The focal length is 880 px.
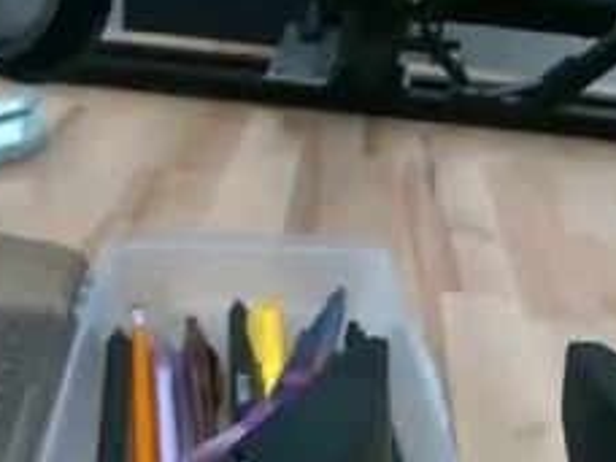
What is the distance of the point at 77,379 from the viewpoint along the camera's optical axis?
0.377 metres

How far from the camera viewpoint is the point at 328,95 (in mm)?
777

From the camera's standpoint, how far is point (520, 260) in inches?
21.48

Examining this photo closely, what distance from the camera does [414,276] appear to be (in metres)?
0.516

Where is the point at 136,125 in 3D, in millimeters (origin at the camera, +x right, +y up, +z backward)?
(-136, 85, -722)

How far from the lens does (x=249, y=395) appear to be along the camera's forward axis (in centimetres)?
37.0

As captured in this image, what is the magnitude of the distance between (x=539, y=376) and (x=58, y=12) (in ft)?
1.242

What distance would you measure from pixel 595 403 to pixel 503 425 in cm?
31.6

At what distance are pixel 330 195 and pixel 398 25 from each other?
0.593 feet

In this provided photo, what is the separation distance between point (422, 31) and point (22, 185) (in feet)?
1.106

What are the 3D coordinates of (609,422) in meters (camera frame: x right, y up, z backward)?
(0.030, -0.019, -0.085)

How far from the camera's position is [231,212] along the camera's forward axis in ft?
1.895

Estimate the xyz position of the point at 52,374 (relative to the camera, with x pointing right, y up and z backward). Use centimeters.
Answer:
(-11.1, -6.3, -40.0)

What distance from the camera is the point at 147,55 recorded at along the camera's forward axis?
811 mm

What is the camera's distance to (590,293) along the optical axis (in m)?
0.510

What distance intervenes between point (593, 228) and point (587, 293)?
104 mm

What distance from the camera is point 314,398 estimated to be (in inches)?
3.47
